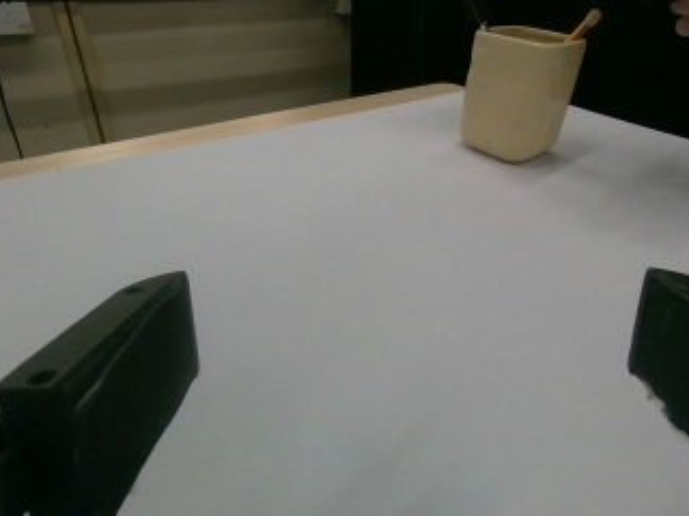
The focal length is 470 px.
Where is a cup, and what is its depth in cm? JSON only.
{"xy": [522, 93], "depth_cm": 41.5}
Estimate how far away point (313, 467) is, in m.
0.19
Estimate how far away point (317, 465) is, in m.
0.19
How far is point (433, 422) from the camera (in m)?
0.21
